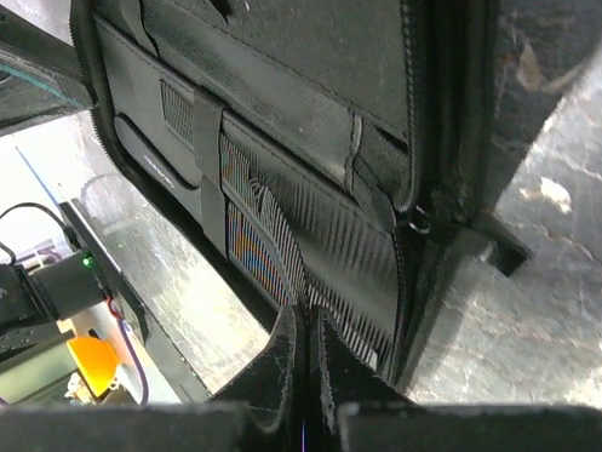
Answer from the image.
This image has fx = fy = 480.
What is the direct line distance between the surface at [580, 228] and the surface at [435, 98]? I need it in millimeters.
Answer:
40mm
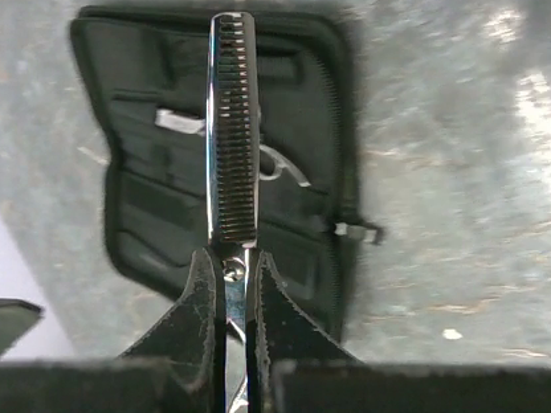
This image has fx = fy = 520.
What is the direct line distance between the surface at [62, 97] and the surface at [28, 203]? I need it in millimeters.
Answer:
231mm
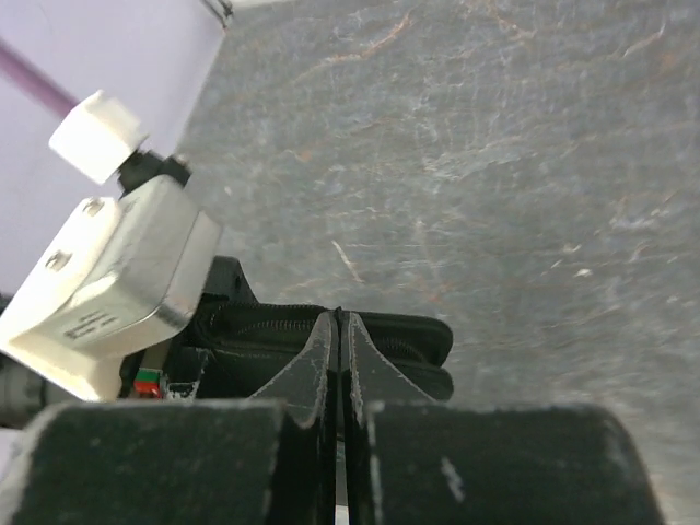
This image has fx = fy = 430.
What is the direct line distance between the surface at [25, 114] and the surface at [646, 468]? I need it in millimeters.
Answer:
782mm
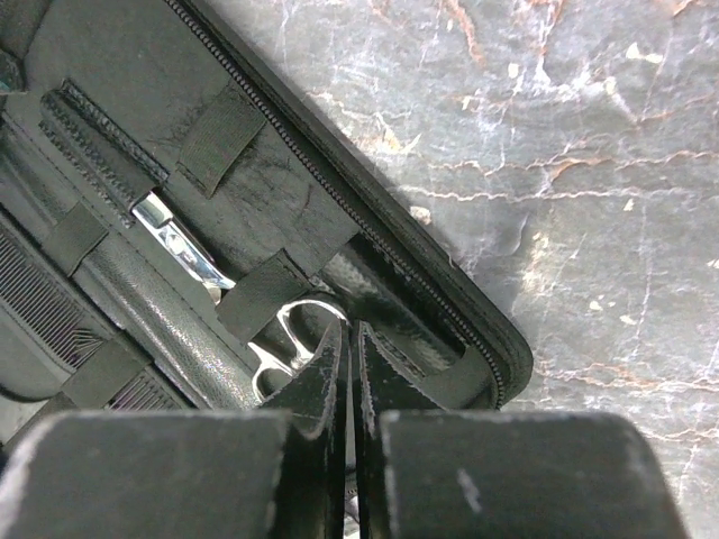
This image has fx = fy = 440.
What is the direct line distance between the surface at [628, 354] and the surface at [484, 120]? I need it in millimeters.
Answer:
89mm
